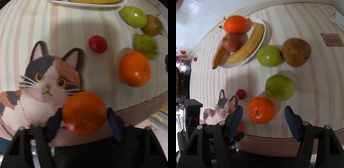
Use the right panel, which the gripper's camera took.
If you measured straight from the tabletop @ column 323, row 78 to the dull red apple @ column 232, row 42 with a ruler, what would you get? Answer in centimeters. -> about 26.1 centimeters
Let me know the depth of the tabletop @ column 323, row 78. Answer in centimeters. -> about 16.0 centimeters
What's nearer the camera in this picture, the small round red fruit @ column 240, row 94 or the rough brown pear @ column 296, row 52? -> the rough brown pear
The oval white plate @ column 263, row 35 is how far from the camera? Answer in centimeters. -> about 19.0 centimeters
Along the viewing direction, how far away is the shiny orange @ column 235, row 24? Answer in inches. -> about 7.5 inches
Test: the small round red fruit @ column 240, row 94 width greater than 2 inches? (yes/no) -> no
